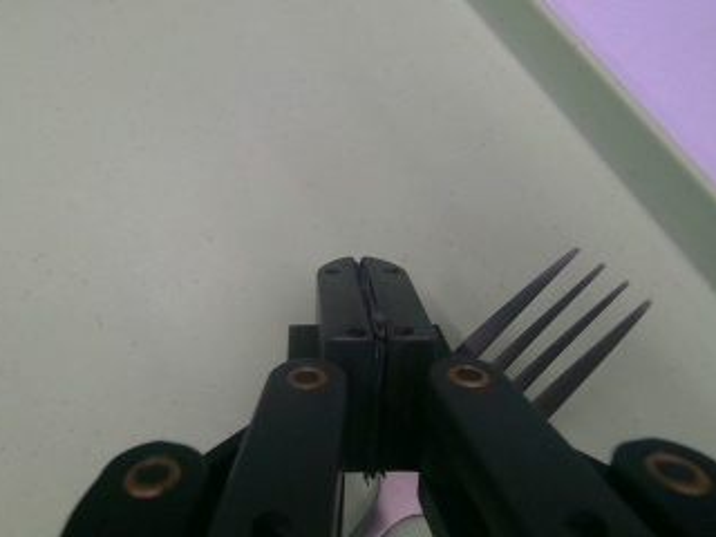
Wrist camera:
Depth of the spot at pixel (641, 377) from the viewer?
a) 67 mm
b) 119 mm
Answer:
b
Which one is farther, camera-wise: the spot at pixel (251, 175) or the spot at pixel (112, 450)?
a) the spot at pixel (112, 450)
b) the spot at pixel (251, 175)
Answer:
b
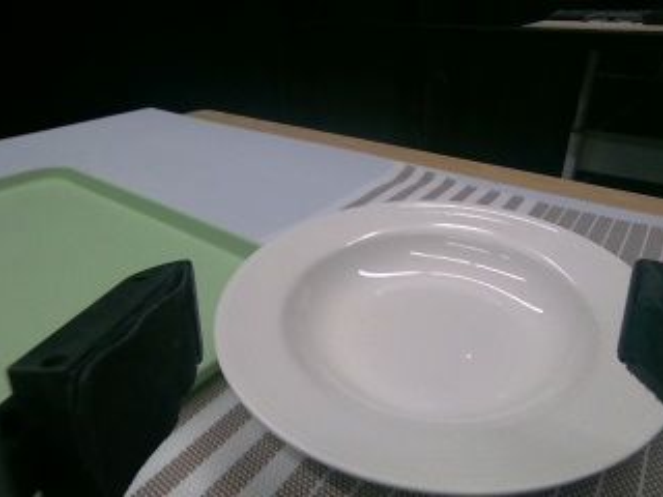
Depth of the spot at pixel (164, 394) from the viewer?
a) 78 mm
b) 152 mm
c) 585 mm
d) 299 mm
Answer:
a
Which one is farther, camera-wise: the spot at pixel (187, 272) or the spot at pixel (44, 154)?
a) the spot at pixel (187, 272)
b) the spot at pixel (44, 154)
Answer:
b
